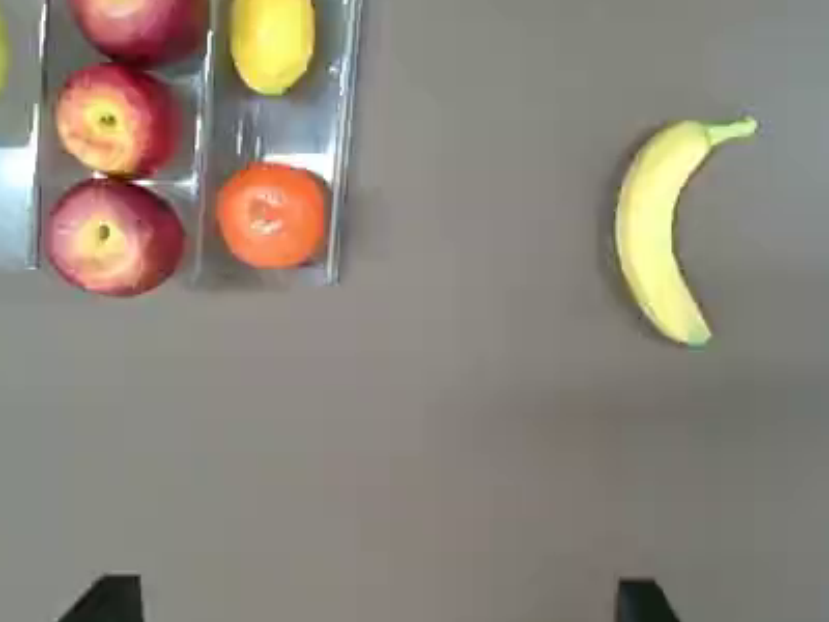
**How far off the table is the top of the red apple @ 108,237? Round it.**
6 in

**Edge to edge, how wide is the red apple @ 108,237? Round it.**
3 in

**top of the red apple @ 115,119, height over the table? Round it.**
6 in

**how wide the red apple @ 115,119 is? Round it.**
3 in

